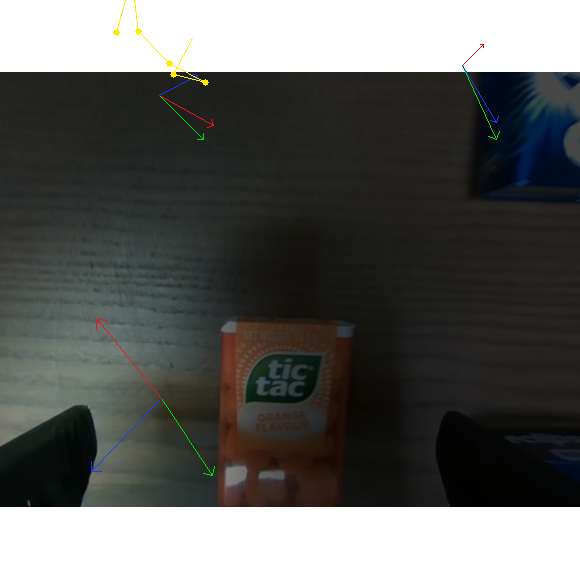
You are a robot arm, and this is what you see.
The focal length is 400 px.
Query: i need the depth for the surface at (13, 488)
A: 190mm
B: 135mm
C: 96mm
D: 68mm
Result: D
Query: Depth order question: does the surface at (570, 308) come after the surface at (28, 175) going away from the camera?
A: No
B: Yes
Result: B
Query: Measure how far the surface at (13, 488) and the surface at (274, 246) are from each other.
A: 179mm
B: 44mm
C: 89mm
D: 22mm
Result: C
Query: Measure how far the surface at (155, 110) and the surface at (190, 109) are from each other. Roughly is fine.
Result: 11mm.
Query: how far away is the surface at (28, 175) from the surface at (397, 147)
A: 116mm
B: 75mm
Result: A
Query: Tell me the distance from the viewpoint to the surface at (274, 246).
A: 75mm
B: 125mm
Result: B
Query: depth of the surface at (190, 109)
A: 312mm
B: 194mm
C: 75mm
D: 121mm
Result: D
